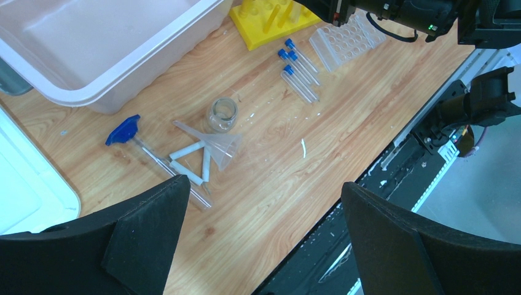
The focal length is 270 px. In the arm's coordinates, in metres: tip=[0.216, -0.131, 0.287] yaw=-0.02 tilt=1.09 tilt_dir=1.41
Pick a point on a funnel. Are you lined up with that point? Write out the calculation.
Funnel: pixel (219, 147)
Going straight down, the gripper lands at: (216, 195)
Error right in the picture ≈ -0.001 m
Error up in the picture ≈ 0.071 m
Picture right, in the arm's axes = (cos(yaw), sin(yaw)) = (cos(-0.02), sin(-0.02)) = (1.000, -0.020)
Picture up, in the arm's axes = (-sin(yaw), cos(yaw)) = (0.020, 1.000)
Move = error right × picture right + error up × picture up = -0.001 × (1.000, -0.020) + 0.071 × (0.020, 1.000) = (0.000, 0.071) m
Target = tip + move = (0.216, -0.131) + (0.000, 0.071) = (0.216, -0.060) m
Distance to move = √(0.000² + 0.071²) = 0.071 m
Lined up (within 0.02 m)? 0.071 ≥ 0.02, so no
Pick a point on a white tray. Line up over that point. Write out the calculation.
White tray: pixel (27, 185)
Going straight down, the gripper lands at: (216, 195)
Error right in the picture ≈ -0.243 m
Error up in the picture ≈ 0.005 m
Picture right, in the arm's axes = (cos(yaw), sin(yaw)) = (cos(-0.02), sin(-0.02)) = (1.000, -0.020)
Picture up, in the arm's axes = (-sin(yaw), cos(yaw)) = (0.020, 1.000)
Move = error right × picture right + error up × picture up = -0.243 × (1.000, -0.020) + 0.005 × (0.020, 1.000) = (-0.243, 0.010) m
Target = tip + move = (0.216, -0.131) + (-0.243, 0.010) = (-0.027, -0.121) m
Distance to move = √((-0.243)² + 0.010²) = 0.243 m
Lined up before moving (within 0.02 m)? 0.243 ≥ 0.02, so no
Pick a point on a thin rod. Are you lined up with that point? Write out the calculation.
Thin rod: pixel (169, 169)
Going straight down, the gripper lands at: (216, 195)
Error right in the picture ≈ -0.073 m
Error up in the picture ≈ 0.036 m
Picture right, in the arm's axes = (cos(yaw), sin(yaw)) = (cos(-0.02), sin(-0.02)) = (1.000, -0.020)
Picture up, in the arm's axes = (-sin(yaw), cos(yaw)) = (0.020, 1.000)
Move = error right × picture right + error up × picture up = -0.073 × (1.000, -0.020) + 0.036 × (0.020, 1.000) = (-0.072, 0.037) m
Target = tip + move = (0.216, -0.131) + (-0.072, 0.037) = (0.144, -0.094) m
Distance to move = √((-0.072)² + 0.037²) = 0.081 m
Lined up (within 0.02 m)? 0.081 ≥ 0.02, so no
